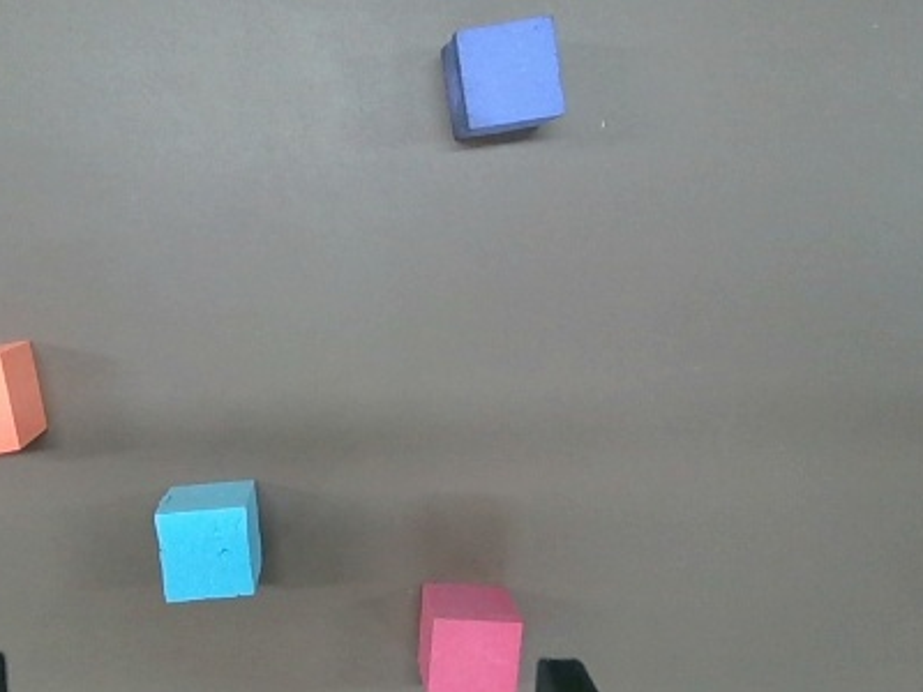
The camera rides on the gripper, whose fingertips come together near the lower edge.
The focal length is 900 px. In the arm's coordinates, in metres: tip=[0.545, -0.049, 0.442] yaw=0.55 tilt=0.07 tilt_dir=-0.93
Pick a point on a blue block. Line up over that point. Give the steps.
Blue block: pixel (501, 70)
Where the gripper would land: (313, 328)
Gap right in the picture ≈ 0.116 m
Gap up in the picture ≈ 0.161 m
Picture right, in the arm's axes = (cos(yaw), sin(yaw)) = (cos(0.55), sin(0.55)) = (0.853, 0.523)
Picture up, in the arm's axes = (-sin(yaw), cos(yaw)) = (-0.523, 0.853)
Move = gap right * picture right + gap up * picture up = 0.116 * (0.853, 0.523) + 0.161 * (-0.523, 0.853) = (0.015, 0.198) m
New position = tip + move = (0.545, -0.049) + (0.015, 0.198) = (0.560, 0.149) m
Distance to move = sqrt(0.015^2 + 0.198^2) = 0.199 m
Lined up before the move (within 0.02 m)? 0.199 >= 0.02, so no
